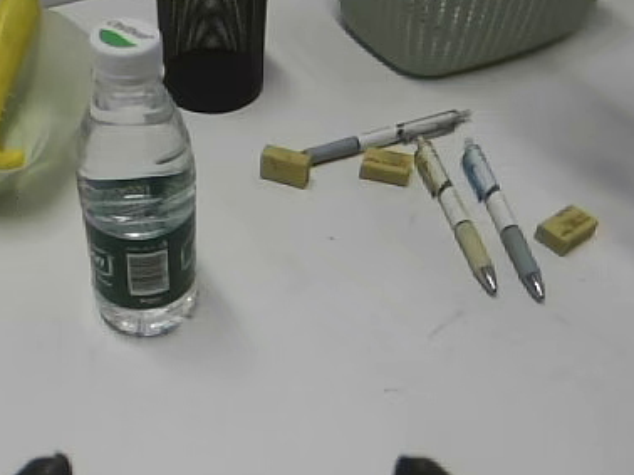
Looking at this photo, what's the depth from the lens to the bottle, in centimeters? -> 38.5 centimetres
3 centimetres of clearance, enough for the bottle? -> no
